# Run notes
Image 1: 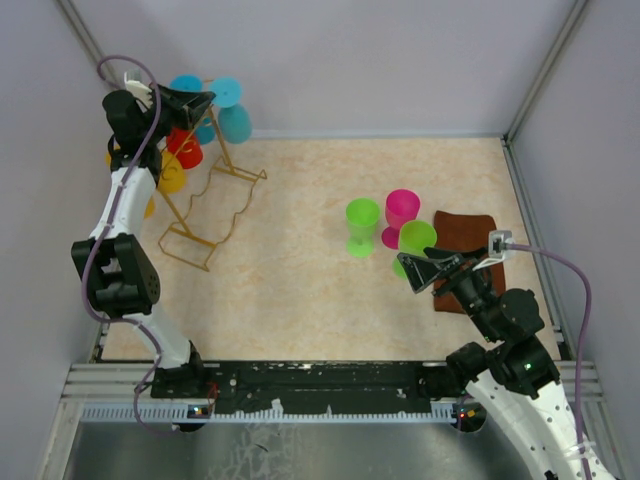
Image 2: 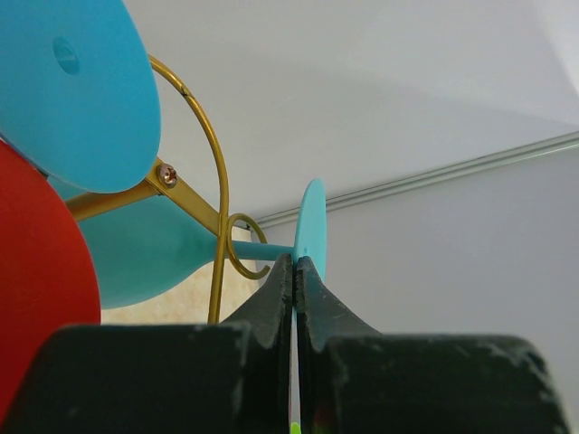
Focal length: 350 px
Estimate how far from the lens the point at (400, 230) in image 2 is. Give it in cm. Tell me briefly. About 94.8 centimetres from the camera.
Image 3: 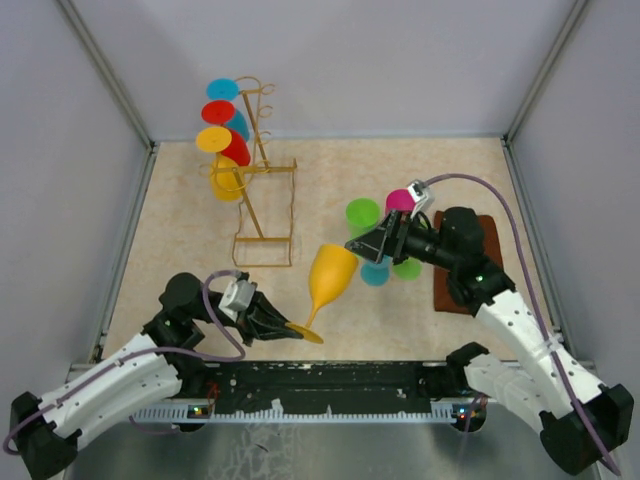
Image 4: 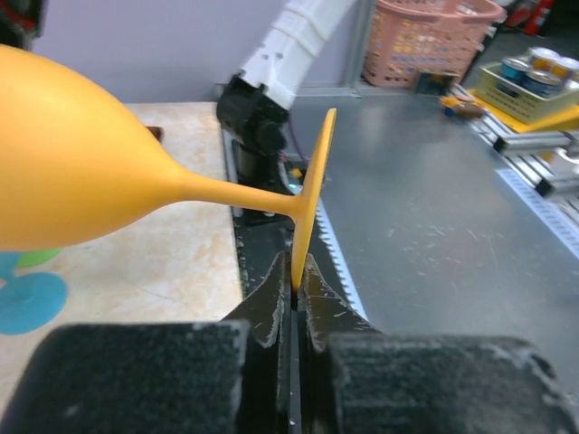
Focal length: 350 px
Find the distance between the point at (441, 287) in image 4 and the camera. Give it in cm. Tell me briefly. Depth: 43.4 centimetres.
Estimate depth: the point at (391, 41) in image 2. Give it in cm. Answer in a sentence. It's 41.3 centimetres away.
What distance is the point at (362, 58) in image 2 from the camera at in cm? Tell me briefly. Maybe 43.2 centimetres.
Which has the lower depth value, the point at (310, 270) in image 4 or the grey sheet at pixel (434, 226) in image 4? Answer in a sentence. The point at (310, 270) in image 4 is closest.
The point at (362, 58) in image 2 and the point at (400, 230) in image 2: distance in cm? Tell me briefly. About 59.9 centimetres, straight-line.
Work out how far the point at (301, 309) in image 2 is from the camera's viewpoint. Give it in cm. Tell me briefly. Close to 8.9 centimetres.
